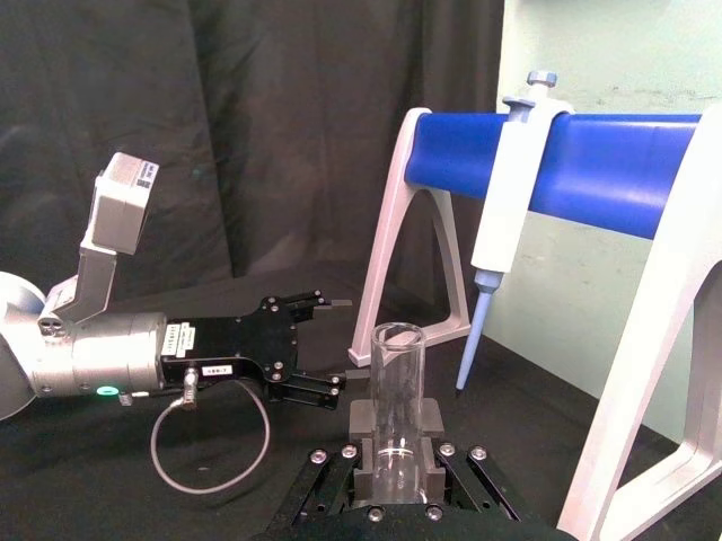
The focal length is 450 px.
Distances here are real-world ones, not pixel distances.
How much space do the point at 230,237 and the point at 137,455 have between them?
0.430m

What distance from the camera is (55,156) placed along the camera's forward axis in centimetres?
60.9

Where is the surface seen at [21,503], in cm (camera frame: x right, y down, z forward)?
(-26.1, 17.9, 34.0)

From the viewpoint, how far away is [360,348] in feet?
1.685

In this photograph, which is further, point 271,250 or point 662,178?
point 271,250

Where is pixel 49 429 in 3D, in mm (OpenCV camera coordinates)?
(-293, 150, 414)

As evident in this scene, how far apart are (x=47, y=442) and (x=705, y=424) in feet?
1.786

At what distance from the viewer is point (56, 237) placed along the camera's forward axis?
646 millimetres

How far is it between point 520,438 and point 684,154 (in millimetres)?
277

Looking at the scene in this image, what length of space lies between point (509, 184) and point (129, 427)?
15.66 inches

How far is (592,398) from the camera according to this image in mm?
453

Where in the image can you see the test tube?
[397,378]

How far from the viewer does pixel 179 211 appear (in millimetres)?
696

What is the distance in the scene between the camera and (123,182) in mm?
229

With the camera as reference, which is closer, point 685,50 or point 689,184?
point 689,184

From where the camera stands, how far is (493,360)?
520mm

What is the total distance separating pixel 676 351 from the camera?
65.2 centimetres

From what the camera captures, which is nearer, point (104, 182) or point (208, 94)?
point (104, 182)
